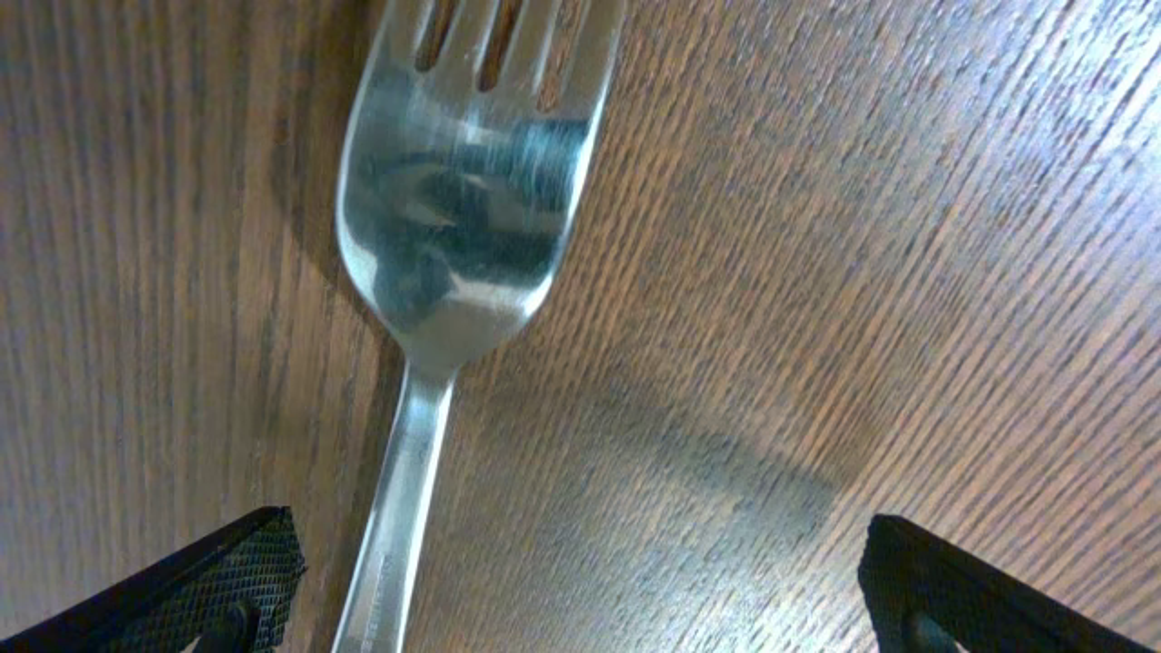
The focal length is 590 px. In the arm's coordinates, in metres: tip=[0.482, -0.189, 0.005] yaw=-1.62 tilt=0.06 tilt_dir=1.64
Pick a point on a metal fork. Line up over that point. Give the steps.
Metal fork: pixel (465, 164)
Where the gripper would land: (578, 494)
Offset right in the image ≈ -0.015 m
Offset up in the image ≈ 0.057 m
Image right, in the arm's axes = (cos(yaw), sin(yaw)) = (cos(-1.62), sin(-1.62)) = (-0.049, -0.999)
Image up, in the arm's axes = (-sin(yaw), cos(yaw)) = (0.999, -0.049)
Move = offset right × image right + offset up × image up = -0.015 × (-0.049, -0.999) + 0.057 × (0.999, -0.049) = (0.058, 0.012) m
New position = tip + move = (0.482, -0.189) + (0.058, 0.012) = (0.540, -0.177) m
Distance to move = √(0.058² + 0.012²) = 0.059 m
Lined up already (within 0.02 m)? 0.059 ≥ 0.02, so no
